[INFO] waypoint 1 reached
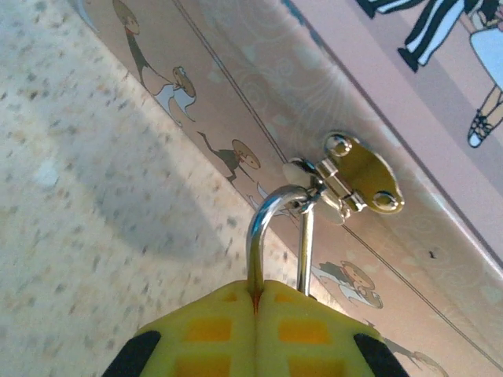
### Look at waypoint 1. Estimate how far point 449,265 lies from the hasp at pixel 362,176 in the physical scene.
Roughly 2.9 centimetres

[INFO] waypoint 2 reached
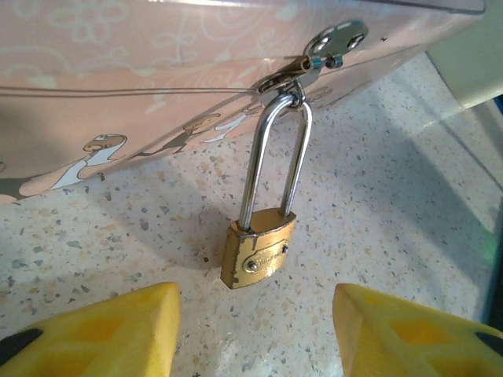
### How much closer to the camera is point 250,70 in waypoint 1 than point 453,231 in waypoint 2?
16.8 centimetres

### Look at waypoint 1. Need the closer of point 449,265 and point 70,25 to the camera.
Point 449,265

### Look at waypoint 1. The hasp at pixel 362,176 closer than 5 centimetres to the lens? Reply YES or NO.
NO

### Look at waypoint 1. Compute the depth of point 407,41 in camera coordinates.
Roughly 6.5 centimetres

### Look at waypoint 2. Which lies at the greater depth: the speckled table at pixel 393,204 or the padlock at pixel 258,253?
The speckled table

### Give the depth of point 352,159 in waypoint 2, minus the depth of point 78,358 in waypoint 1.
9.2 centimetres

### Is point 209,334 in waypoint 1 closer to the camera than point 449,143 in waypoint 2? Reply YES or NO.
YES

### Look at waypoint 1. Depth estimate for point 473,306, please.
Roughly 7.3 centimetres

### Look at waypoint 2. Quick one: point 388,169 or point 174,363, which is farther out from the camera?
Point 388,169

